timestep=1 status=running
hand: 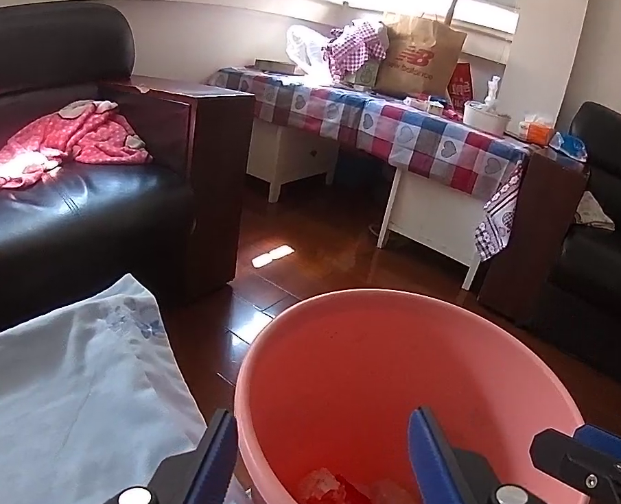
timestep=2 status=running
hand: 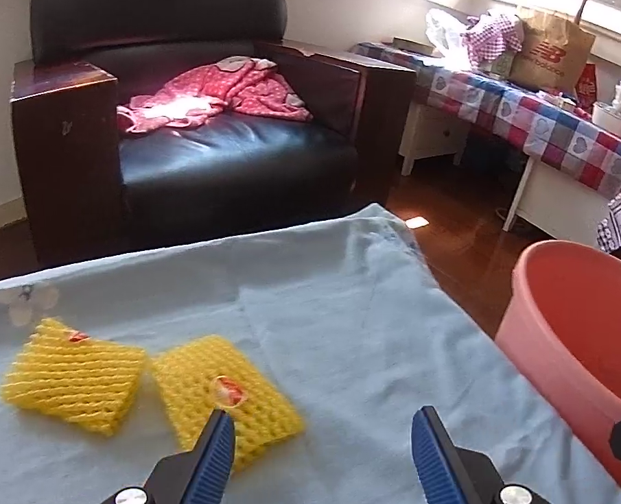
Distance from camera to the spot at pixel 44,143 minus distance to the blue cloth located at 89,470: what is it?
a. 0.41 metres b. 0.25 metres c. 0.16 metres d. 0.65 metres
a
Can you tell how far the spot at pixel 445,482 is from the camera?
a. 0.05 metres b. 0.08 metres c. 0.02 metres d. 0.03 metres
b
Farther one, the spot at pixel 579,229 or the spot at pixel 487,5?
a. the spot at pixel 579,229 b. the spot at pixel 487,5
b
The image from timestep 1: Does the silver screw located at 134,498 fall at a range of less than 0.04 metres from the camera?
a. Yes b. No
b
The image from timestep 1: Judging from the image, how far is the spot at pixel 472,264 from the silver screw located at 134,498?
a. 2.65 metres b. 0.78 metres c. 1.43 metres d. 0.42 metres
c
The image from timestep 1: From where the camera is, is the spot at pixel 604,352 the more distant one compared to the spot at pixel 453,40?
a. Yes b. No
b
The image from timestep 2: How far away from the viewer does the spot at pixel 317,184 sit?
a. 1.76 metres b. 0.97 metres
b
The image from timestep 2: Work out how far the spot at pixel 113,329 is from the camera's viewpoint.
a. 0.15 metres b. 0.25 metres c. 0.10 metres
b
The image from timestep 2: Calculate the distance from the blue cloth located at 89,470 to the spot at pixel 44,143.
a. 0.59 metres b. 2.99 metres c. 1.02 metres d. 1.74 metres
a
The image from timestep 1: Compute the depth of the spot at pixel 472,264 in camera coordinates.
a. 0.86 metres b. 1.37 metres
b
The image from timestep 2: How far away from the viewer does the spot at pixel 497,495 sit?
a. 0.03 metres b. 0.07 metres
b
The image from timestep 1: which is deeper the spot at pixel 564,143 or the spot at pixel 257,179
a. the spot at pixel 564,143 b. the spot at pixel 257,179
b
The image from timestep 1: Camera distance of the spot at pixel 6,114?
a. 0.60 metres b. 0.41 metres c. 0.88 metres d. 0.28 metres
c
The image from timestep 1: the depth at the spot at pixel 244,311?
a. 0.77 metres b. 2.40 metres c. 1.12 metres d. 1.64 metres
c
